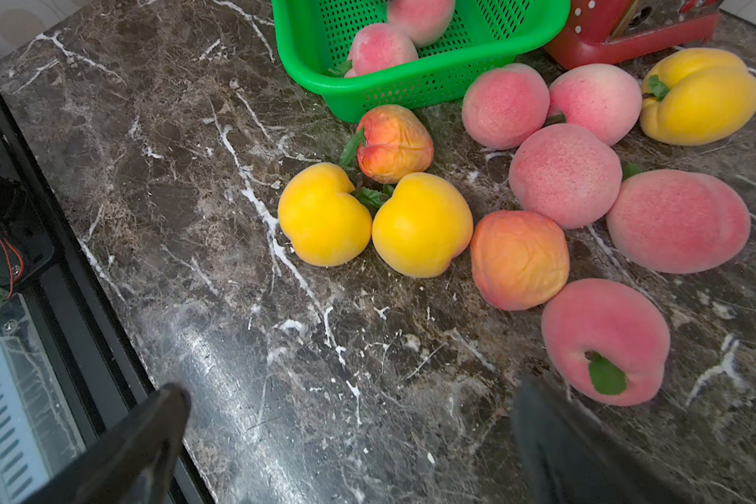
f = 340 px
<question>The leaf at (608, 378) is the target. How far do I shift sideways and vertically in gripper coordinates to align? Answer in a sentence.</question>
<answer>Move the gripper 156 mm right and 97 mm down.</answer>
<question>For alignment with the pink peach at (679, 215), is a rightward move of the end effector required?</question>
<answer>yes</answer>
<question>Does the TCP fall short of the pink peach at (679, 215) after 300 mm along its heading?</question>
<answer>no</answer>
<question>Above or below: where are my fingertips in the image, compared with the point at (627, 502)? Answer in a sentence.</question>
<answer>The fingertips appear above the point at (627, 502) in the image.</answer>
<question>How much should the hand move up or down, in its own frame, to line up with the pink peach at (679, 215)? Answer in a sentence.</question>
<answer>Go 29 mm down.</answer>
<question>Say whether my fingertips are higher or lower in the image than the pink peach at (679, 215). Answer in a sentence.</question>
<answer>In the image, the fingertips appear lower than the pink peach at (679, 215).</answer>
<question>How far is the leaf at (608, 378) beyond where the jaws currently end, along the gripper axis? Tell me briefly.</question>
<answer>83 mm more.</answer>
